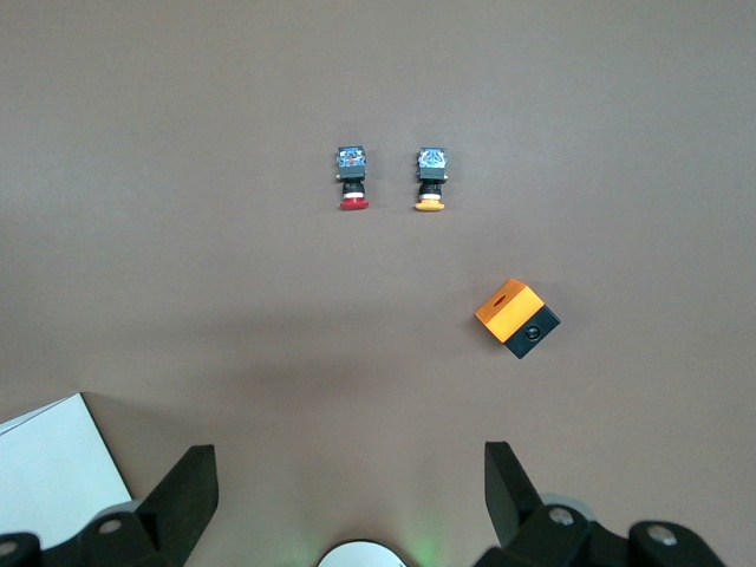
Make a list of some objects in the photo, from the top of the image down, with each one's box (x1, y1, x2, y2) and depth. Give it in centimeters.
- orange and black block: [415, 148, 448, 211], 59.2 cm
- orange and black block: [475, 279, 561, 359], 56.5 cm
- white box: [0, 393, 131, 549], 57.2 cm

